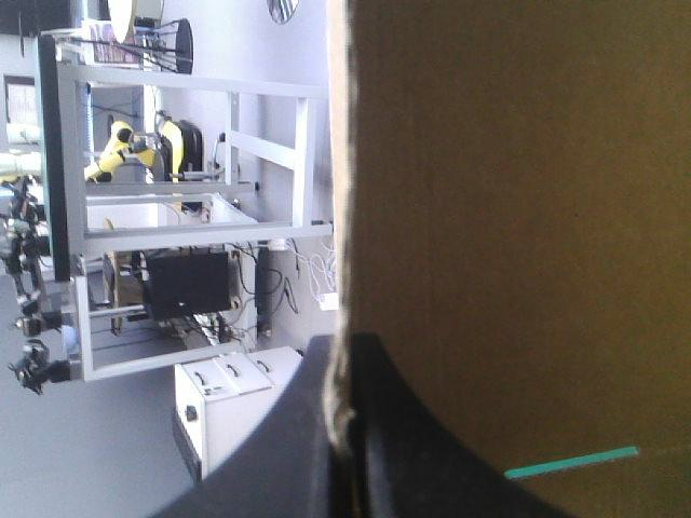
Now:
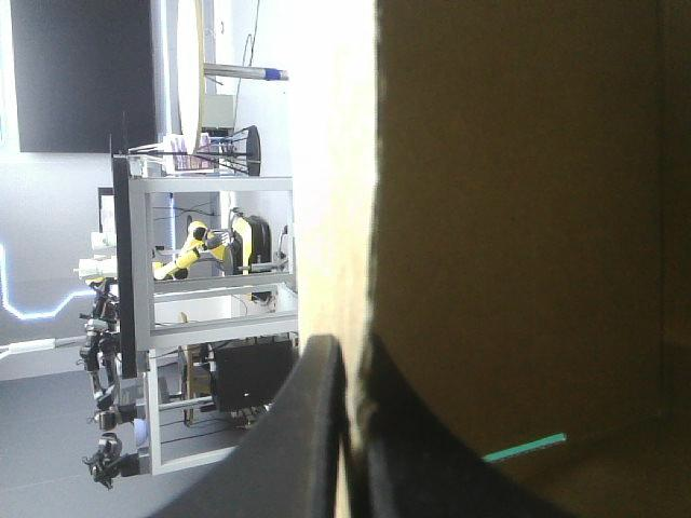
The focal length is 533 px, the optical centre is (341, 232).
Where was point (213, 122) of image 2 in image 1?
[140, 10]
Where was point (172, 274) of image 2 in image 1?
[94, 178]
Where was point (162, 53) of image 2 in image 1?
out of view
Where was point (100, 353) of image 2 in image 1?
[23, 256]
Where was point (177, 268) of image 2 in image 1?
[100, 171]
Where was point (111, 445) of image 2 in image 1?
[38, 351]
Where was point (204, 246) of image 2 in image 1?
[130, 149]
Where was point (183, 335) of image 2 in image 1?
[116, 240]
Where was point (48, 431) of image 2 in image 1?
out of view
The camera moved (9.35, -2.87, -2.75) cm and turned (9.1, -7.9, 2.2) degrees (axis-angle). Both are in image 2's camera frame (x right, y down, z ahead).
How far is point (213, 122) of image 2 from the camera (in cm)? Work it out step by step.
In image 1: (140, 10)
Lens distortion: small
Without the rotation = (140, 10) rotated by (-9.1, 7.9, -2.2) degrees = (222, 116)
Disparity in x = 222 - 213 = 9 px, too small to triangulate
Depth by eye ≈ 575.1 cm
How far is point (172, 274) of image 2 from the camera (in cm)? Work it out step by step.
In image 1: (94, 178)
Lens distortion: small
Without the rotation = (94, 178) rotated by (-9.1, 7.9, -2.2) degrees = (179, 271)
Disparity in x = 179 - 172 = 7 px, too small to triangulate
Depth by eye ≈ 544.9 cm
